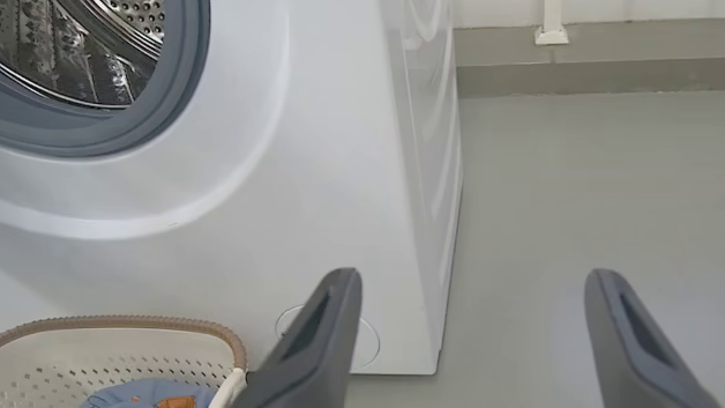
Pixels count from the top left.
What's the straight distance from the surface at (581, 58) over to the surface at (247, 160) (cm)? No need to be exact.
84
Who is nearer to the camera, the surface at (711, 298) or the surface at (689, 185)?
surface at (711, 298)
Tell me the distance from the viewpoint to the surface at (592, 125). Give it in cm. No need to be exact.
99
